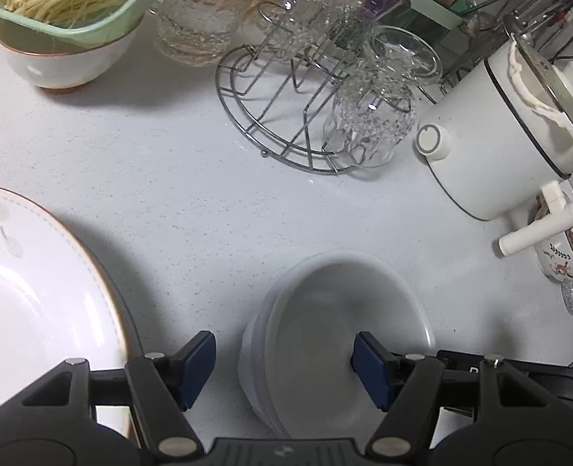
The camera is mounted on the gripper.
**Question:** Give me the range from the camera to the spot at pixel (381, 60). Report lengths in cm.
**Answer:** The estimated depth of the spot at pixel (381, 60) from the camera is 22.8 centimetres.

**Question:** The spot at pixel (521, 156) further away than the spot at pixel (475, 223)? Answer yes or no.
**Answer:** no

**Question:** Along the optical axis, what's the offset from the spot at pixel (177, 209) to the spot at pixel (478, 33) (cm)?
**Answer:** Behind the spot at pixel (177, 209), at a greater camera distance, sits the spot at pixel (478, 33), by 19.4 centimetres.

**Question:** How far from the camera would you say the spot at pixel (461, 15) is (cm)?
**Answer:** Measured from the camera, the spot at pixel (461, 15) is 36.2 centimetres away.

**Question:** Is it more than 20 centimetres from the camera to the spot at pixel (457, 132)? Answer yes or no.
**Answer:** yes

